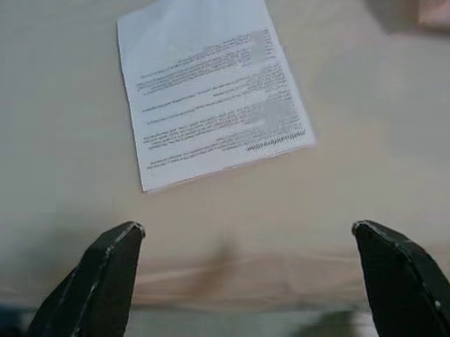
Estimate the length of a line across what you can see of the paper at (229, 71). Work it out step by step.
True size ≈ 11.0 cm
Endpoints: (129, 101), (284, 56)
Size in pixels = √((284 − 129)² + (101 − 56)²) = 161 px
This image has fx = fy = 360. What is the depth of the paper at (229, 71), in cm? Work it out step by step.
Distance from the camera = focal length × true size ÷ size in pixels = 360 × 11.0 ÷ 161 = 24.6 cm
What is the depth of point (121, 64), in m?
0.26
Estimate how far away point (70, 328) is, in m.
0.07
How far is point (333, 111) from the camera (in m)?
0.22
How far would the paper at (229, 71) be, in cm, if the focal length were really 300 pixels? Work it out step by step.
Distance from the camera = focal length × true size ÷ size in pixels = 300 × 11.0 ÷ 161 = 20.5 cm
